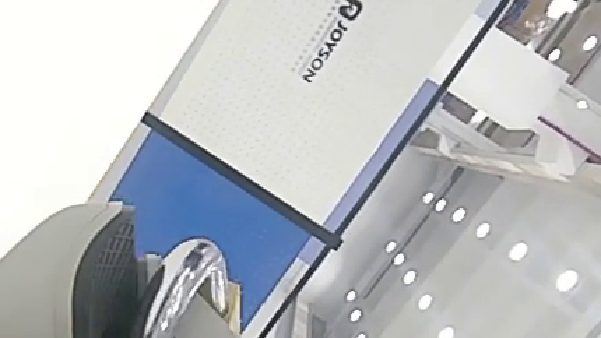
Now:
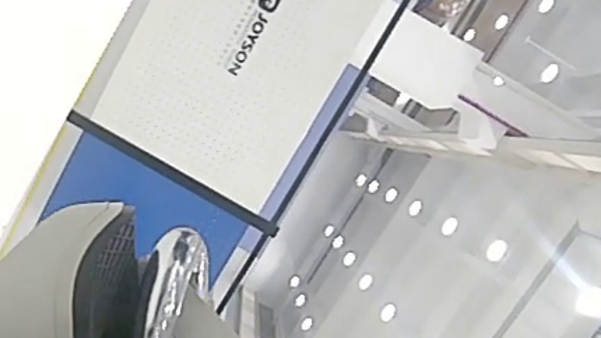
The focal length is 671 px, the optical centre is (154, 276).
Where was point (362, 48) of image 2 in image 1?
[443, 63]
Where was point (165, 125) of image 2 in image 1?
[233, 128]
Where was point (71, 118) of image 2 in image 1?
[145, 118]
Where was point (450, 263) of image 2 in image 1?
[516, 289]
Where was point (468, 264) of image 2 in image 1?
[536, 292]
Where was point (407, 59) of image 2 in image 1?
[488, 76]
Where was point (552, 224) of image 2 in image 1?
out of view
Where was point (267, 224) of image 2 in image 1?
[330, 236]
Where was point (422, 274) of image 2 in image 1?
[485, 299]
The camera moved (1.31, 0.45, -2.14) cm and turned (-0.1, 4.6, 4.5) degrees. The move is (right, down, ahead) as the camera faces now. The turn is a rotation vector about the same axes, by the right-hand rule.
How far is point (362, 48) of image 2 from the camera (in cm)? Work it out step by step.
Same point in image 1: (443, 63)
Lens distortion: small
Without the rotation = (443, 63) rotated by (0.1, -4.6, -4.5) degrees = (364, 49)
Parallax in x = 364 − 362 = 2 px, too small to triangulate
Estimated depth ≈ 293.3 cm
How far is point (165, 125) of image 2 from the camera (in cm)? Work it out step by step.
Same point in image 1: (233, 128)
Lens distortion: small
Without the rotation = (233, 128) rotated by (0.1, -4.6, -4.5) degrees = (167, 124)
Parallax in x = 167 − 165 = 2 px, too small to triangulate
Estimated depth ≈ 319.3 cm
